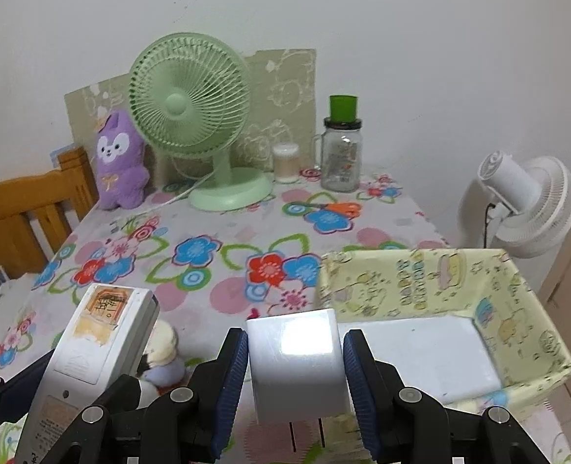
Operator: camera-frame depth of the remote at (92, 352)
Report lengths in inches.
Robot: 4 inches.
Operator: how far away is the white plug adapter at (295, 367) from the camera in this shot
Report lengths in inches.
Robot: 4 inches.
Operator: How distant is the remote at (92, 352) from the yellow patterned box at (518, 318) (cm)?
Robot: 32 centimeters.
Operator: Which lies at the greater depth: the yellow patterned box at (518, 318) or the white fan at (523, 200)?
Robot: The white fan.
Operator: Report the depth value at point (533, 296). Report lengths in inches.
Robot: 8 inches.
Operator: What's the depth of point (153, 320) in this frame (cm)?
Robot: 15 centimeters.
